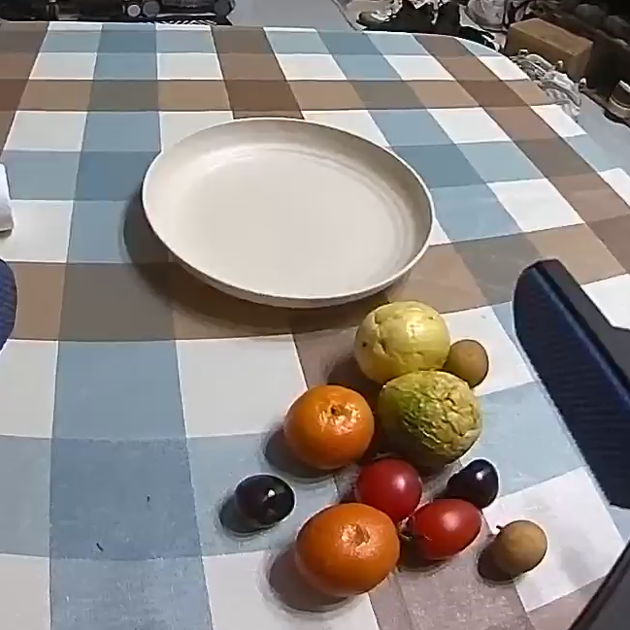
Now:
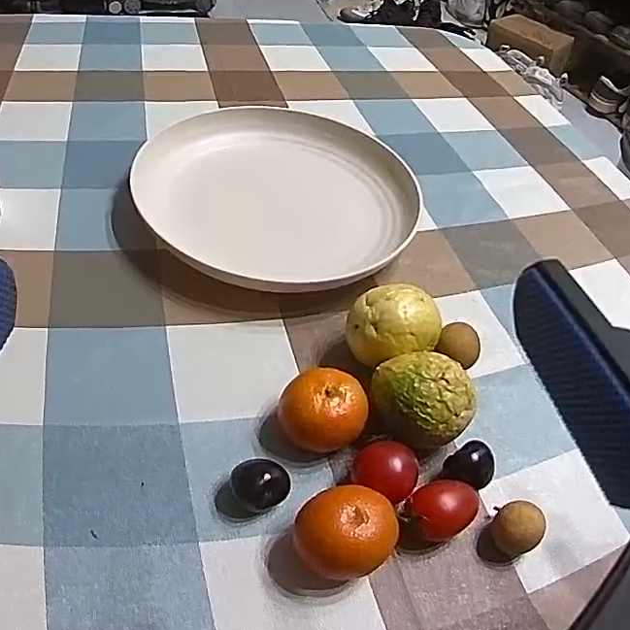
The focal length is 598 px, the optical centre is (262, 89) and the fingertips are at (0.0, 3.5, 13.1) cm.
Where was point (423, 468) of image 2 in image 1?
[427, 486]
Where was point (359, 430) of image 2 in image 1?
[364, 448]
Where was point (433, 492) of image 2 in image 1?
[435, 511]
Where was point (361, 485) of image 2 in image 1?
[363, 503]
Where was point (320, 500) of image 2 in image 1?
[322, 518]
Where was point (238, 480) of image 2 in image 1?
[242, 495]
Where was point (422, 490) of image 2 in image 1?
[425, 509]
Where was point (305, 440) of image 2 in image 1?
[310, 457]
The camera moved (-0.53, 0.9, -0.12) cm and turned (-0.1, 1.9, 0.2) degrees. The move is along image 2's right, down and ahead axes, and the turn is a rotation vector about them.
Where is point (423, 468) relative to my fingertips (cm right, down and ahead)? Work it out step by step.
Match in image 1: (427, 486)
Lens distortion: too large to triangulate
Depth by eye ~ 26.1 cm
Right of the camera ~ 8.5 cm
Down from the camera ~ 20.0 cm
From the fingertips = (right, down, depth) - fingertips = (8.5, 20.0, 26.1) - (0.0, 3.5, 13.1) = (8.5, 16.5, 13.0) cm
Would the fingertips close on that exact spot? no
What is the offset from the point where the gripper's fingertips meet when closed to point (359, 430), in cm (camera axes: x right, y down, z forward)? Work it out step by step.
Match in image 1: (364, 448)
Lens distortion: too large to triangulate
Depth by eye ~ 25.6 cm
Right of the camera ~ 4.7 cm
Down from the camera ~ 16.7 cm
From the fingertips = (right, down, depth) - fingertips = (4.7, 16.7, 25.6) - (0.0, 3.5, 13.1) = (4.7, 13.2, 12.5) cm
Would the fingertips close on that exact spot? no
